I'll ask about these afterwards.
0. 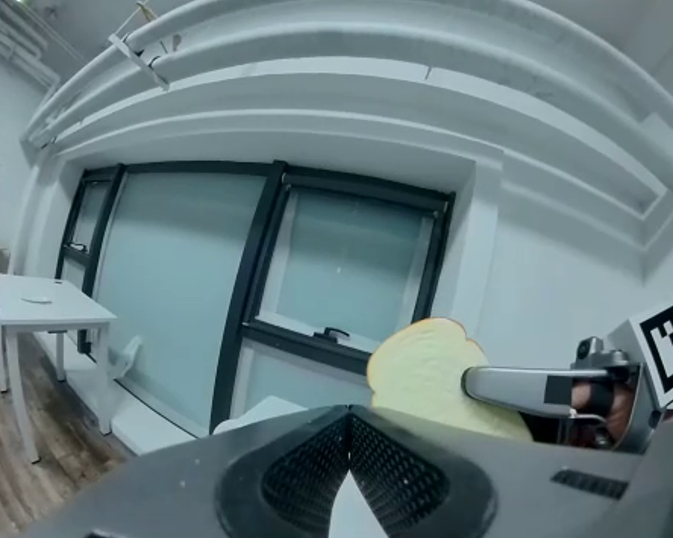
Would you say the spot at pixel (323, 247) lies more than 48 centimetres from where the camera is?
Yes.

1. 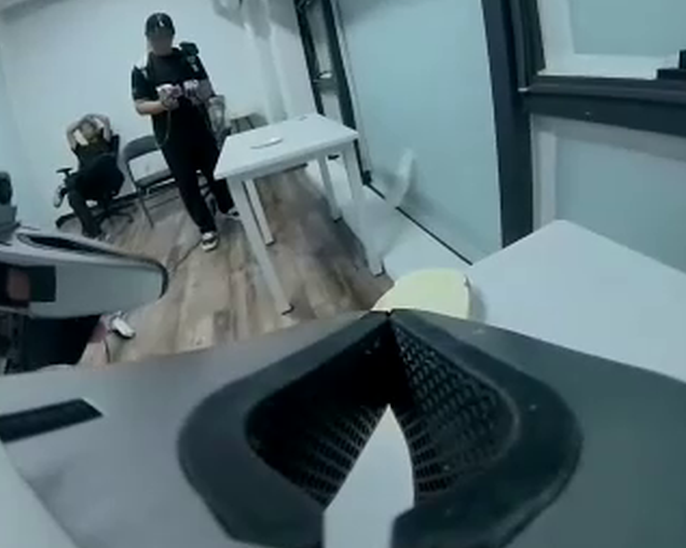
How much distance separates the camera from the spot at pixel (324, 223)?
The scene depth at the spot at pixel (324, 223) is 226.1 centimetres.

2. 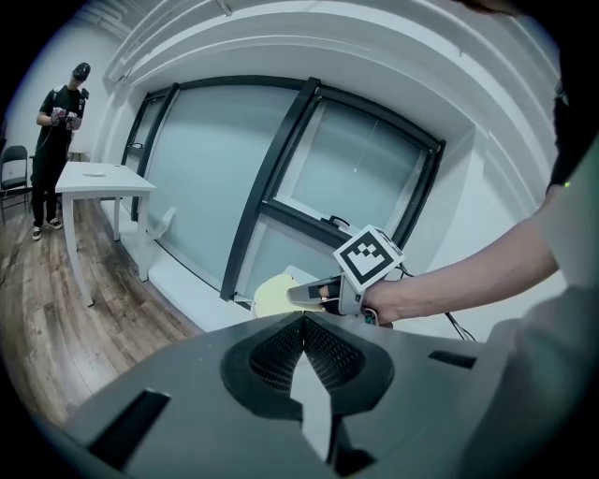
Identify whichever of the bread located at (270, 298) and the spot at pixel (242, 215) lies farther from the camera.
Between the spot at pixel (242, 215) and the bread located at (270, 298), the one that lies farther from the camera is the spot at pixel (242, 215).

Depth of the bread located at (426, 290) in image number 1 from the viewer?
From the lens, the bread located at (426, 290) in image number 1 is about 43.5 centimetres away.

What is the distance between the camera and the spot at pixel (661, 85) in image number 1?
The spot at pixel (661, 85) in image number 1 appears at a camera distance of 37.4 centimetres.

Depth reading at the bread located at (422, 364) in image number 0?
The bread located at (422, 364) in image number 0 has a depth from the camera of 16.7 centimetres.

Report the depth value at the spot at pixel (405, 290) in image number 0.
In camera coordinates, the spot at pixel (405, 290) in image number 0 has a depth of 104.5 centimetres.

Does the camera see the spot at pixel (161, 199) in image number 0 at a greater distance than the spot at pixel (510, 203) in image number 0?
Yes.

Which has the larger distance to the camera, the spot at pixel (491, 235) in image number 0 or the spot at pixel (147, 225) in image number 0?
When the spot at pixel (491, 235) in image number 0 and the spot at pixel (147, 225) in image number 0 are compared by camera distance, the farther is the spot at pixel (147, 225) in image number 0.

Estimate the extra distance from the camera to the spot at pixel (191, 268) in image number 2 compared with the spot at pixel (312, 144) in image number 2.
Measured from the camera, the spot at pixel (191, 268) in image number 2 sits behind the spot at pixel (312, 144) in image number 2 by 36.0 centimetres.

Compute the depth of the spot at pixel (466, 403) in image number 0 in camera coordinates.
The camera is separated from the spot at pixel (466, 403) in image number 0 by 14.7 centimetres.

